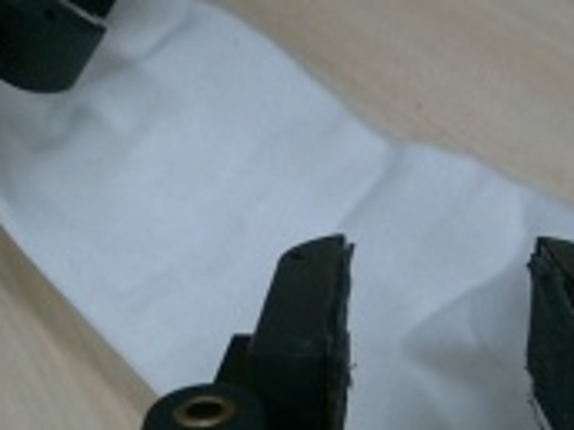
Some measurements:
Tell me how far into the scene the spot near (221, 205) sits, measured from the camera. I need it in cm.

18.0 cm

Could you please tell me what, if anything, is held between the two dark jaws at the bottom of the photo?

Nothing appears to be held between the jaws, though white fabric can be seen behind them.

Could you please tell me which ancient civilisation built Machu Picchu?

Machu Picchu was built by the Inca civilisation in the fifteenth century.

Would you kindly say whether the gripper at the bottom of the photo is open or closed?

It is open.

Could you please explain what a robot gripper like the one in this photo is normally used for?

It is normally used for grasping, holding and moving objects.

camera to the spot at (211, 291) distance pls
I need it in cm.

16.8 cm

